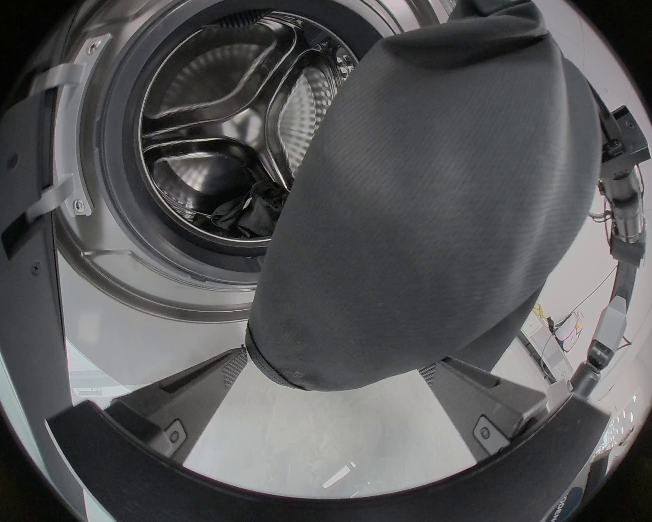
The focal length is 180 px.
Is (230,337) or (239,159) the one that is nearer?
(230,337)

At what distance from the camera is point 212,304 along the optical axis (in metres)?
0.199

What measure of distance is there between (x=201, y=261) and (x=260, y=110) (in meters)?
0.331

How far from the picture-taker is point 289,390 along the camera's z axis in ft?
1.092

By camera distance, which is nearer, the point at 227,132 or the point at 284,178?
the point at 227,132

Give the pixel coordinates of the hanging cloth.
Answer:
(422, 205)

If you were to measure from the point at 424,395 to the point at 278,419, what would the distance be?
49.1cm

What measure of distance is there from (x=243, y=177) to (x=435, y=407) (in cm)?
90.9

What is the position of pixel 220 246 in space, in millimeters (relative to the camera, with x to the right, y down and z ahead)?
(-142, -18, 220)

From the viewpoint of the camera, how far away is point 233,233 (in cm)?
31.1

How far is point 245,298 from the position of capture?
0.230 metres

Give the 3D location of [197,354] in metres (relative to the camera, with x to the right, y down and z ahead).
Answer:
(-0.217, 0.160, 0.237)

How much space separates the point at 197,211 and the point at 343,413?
0.612 metres

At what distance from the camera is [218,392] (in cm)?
6.4

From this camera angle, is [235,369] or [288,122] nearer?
[235,369]

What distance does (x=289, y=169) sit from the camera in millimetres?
429

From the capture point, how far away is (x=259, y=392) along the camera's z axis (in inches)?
11.87

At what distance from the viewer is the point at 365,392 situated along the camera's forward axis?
40.0 centimetres
